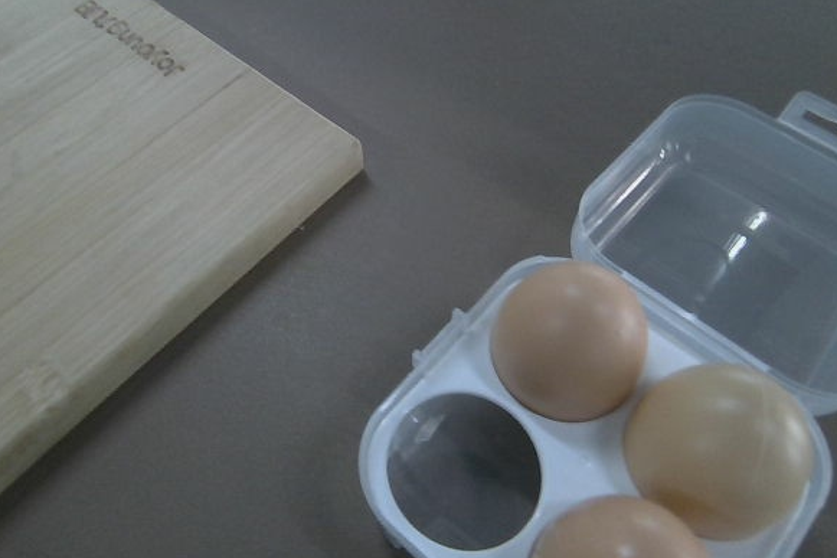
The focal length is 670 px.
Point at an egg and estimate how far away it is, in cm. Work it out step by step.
Pixel: (571, 332)
Opposite edges: (541, 412), (600, 267)
Span in pixels = √((600 - 541)² + (412 - 267)²) = 157 px
Actual span ≈ 4.4 cm
Depth = focal length × actual span / span in pixels = 670 × 4.4 / 157 = 18.8 cm
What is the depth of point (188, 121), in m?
0.273
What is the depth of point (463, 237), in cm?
26.2
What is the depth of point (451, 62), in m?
0.314
